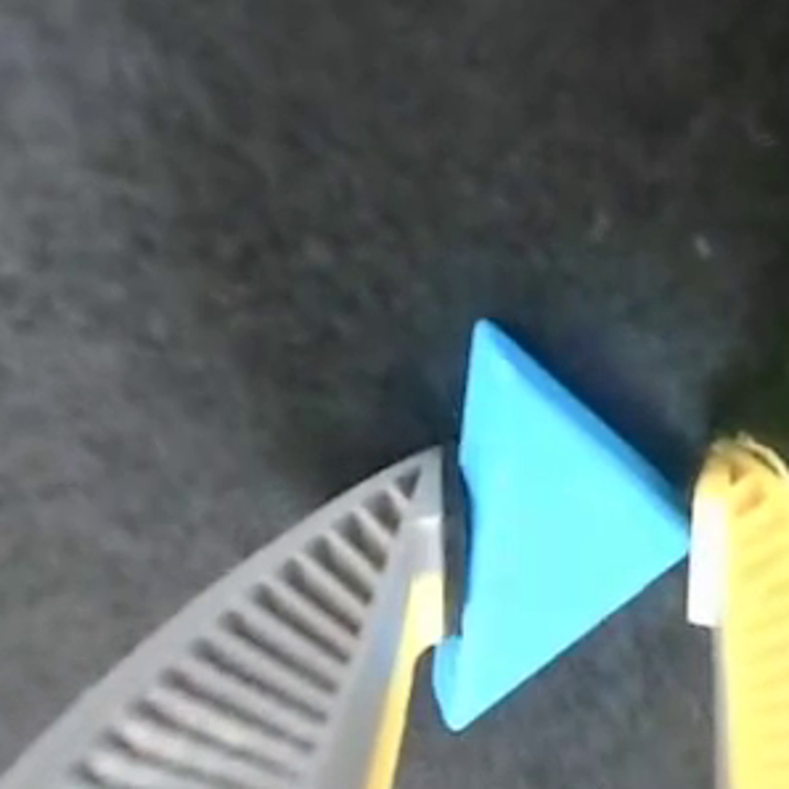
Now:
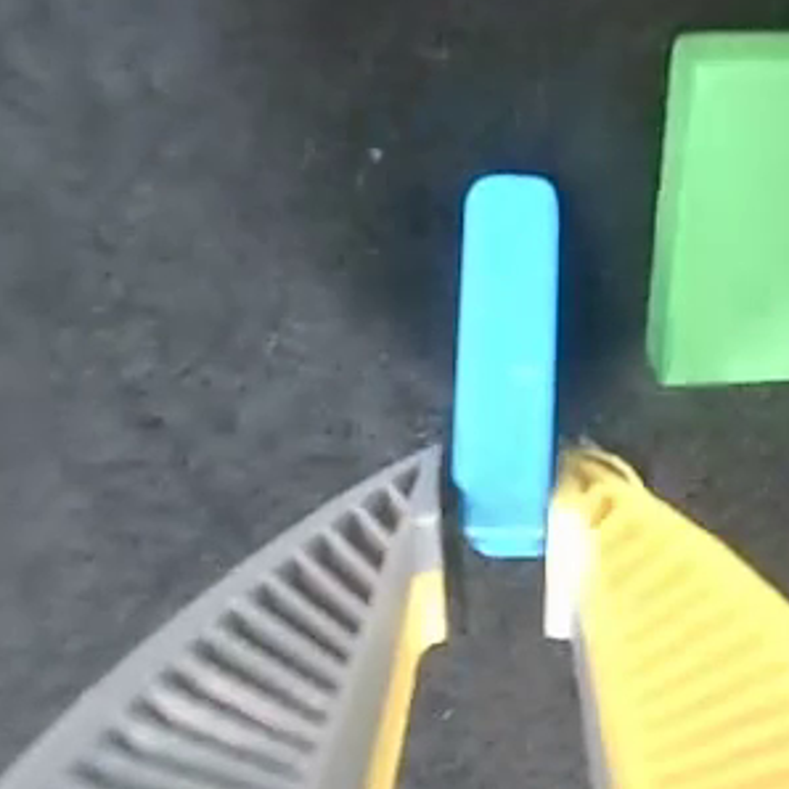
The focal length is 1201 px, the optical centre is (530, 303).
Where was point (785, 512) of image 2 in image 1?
out of view
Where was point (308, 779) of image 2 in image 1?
on the gripper
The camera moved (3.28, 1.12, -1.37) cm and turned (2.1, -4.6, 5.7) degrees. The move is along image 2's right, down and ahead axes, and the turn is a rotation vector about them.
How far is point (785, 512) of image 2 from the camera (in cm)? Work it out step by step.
Same point in image 1: out of view, so can't triangulate
Depth ~ 14.4 cm
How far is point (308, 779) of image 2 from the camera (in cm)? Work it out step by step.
Same point in image 1: it moves with the camera, so can't triangulate
Depth ~ 8.3 cm
